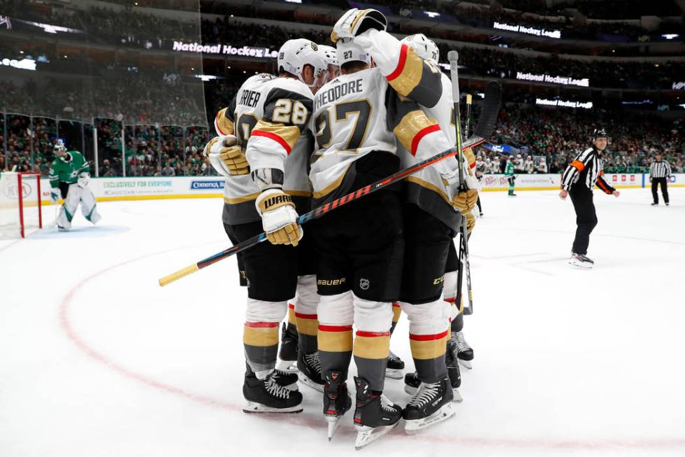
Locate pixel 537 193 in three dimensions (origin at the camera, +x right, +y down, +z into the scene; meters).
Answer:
(6.12, -1.10, 16.25)

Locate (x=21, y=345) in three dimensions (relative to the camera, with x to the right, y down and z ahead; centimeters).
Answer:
(-183, 66, 294)

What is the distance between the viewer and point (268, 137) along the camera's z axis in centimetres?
194

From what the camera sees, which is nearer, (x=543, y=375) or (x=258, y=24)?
(x=543, y=375)

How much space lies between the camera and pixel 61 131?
12.5 metres

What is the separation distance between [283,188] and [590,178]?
4.12 metres

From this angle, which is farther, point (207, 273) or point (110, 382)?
point (207, 273)

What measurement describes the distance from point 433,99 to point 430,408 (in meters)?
1.17

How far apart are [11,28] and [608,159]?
20.3m

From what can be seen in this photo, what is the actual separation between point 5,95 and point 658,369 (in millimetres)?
12636

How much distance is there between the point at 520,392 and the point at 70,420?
1.92 m

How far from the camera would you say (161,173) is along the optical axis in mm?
14055

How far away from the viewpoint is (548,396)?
2.30m

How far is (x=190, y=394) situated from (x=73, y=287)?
256 centimetres

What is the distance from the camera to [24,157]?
12.0 m

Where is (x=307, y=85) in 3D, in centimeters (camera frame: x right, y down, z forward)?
(-15, -62, 223)

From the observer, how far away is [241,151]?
2.16 m

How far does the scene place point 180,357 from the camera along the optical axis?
2.78 metres

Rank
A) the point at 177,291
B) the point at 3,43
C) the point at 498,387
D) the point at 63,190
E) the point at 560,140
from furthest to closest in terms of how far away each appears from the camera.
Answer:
1. the point at 560,140
2. the point at 3,43
3. the point at 63,190
4. the point at 177,291
5. the point at 498,387

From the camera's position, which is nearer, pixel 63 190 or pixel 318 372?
pixel 318 372

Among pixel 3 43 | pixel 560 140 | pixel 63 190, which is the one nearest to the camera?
pixel 63 190

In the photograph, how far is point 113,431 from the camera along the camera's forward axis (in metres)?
1.99

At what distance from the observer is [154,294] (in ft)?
13.5
